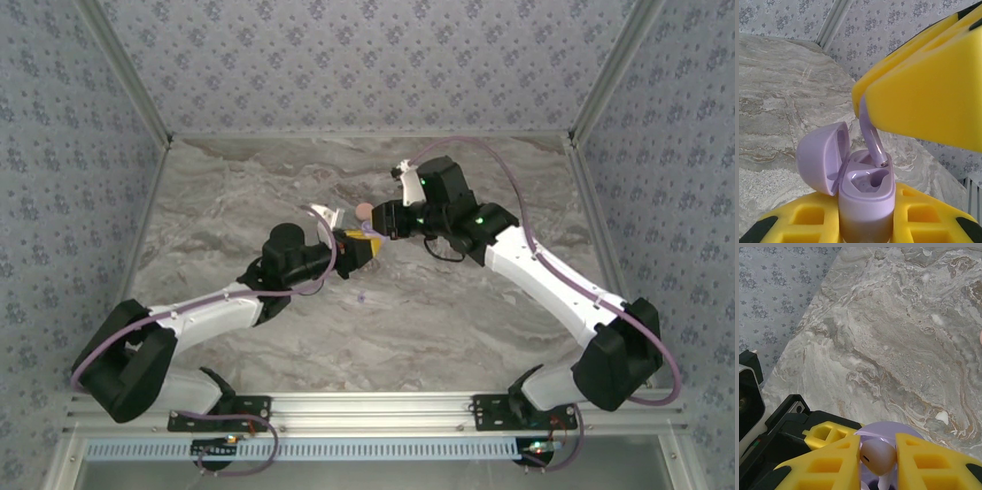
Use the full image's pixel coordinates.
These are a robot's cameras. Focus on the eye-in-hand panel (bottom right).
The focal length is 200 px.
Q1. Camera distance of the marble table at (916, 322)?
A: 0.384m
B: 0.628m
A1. A

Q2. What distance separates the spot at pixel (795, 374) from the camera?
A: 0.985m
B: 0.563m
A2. B

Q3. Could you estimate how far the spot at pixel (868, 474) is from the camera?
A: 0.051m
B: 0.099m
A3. B

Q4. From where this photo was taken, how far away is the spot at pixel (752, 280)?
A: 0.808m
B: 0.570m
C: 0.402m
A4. B

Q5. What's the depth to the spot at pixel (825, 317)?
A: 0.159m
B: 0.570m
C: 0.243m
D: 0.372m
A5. B

